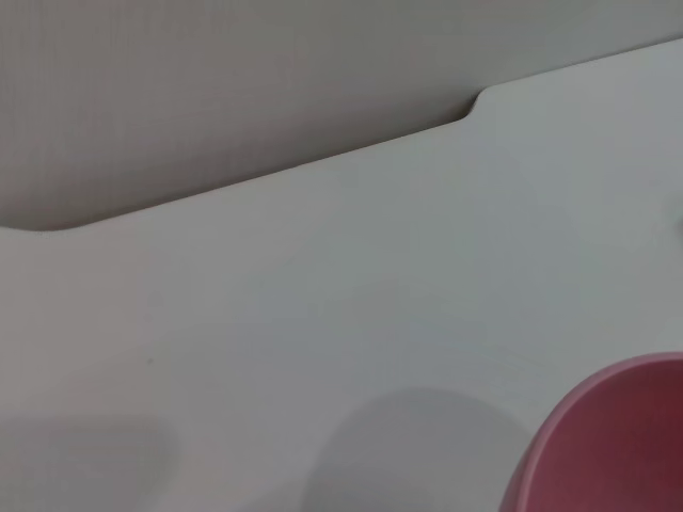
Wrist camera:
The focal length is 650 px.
- How distant is the surface at (x=616, y=246) from the surface at (x=488, y=415)?
(A) 0.130 meters
(B) 0.089 meters
(C) 0.190 meters
- C
- How distant is the surface at (x=573, y=164) from the surface at (x=503, y=463)?
(A) 0.595 meters
(B) 0.126 meters
(C) 0.273 meters
- C
- How distant is the surface at (x=334, y=238) from the surface at (x=544, y=85)?
(A) 0.292 meters
(B) 0.054 meters
(C) 0.095 meters
(D) 0.167 meters
- A
- Give the depth of the surface at (x=488, y=415) relative to the camera.
(A) 0.346 meters
(B) 0.082 meters
(C) 0.168 meters
- A
